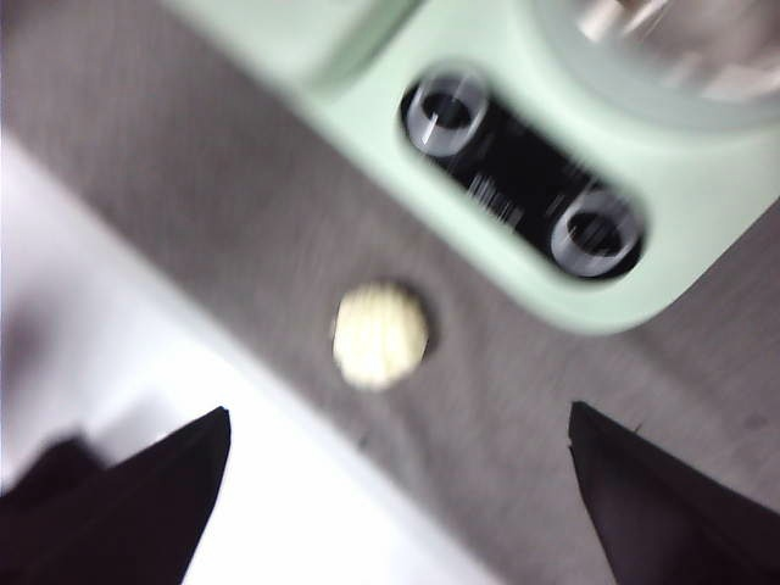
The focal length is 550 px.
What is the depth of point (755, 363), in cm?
29.7
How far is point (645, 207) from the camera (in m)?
0.247
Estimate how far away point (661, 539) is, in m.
0.087
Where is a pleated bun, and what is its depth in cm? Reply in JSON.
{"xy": [379, 335], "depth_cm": 30.0}
